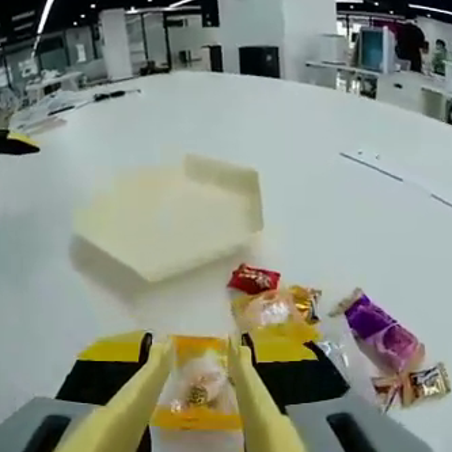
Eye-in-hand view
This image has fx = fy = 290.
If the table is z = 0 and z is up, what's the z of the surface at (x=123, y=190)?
17 mm
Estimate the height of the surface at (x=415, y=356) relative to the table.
20 mm
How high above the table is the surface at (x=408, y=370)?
17 mm
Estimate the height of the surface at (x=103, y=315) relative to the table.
0 mm
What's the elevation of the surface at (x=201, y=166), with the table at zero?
26 mm
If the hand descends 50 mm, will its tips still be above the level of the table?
Yes
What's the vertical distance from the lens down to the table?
189 mm
